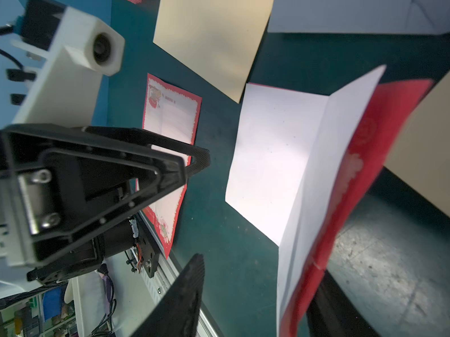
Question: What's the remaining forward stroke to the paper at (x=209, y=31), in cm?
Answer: 19.6 cm

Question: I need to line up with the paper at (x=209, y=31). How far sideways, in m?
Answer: 0.045 m left

